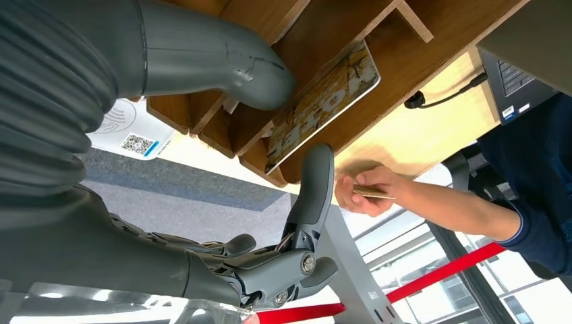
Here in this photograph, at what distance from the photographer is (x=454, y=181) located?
0.755m

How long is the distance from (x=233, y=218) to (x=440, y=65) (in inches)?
87.94

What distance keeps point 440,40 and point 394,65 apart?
0.019 meters

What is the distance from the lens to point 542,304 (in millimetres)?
2534

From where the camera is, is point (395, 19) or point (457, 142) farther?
point (457, 142)

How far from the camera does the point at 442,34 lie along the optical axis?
11.2 cm

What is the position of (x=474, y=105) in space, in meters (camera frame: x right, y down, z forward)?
(0.254, -0.081, 0.387)

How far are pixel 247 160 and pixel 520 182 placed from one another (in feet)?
2.369

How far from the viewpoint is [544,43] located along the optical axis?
219 mm

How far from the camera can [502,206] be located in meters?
0.556

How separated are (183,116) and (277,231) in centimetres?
257.7

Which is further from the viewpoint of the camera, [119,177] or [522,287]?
[522,287]

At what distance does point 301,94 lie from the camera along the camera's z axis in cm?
12.3

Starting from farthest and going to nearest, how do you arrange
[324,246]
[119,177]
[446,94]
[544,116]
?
[119,177] > [324,246] > [544,116] > [446,94]

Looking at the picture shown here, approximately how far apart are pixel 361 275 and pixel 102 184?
1.447 m

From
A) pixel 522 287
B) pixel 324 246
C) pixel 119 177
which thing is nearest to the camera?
pixel 324 246

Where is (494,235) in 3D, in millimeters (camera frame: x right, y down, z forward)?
(390, 129, 538)

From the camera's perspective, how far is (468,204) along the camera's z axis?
520 millimetres

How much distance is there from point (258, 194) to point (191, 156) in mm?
1716

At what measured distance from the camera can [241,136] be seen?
144 mm

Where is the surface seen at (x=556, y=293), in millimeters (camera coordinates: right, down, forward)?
(2334, 1103, 2488)

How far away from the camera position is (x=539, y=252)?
0.540 metres

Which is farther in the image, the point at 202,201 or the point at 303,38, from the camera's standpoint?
the point at 202,201
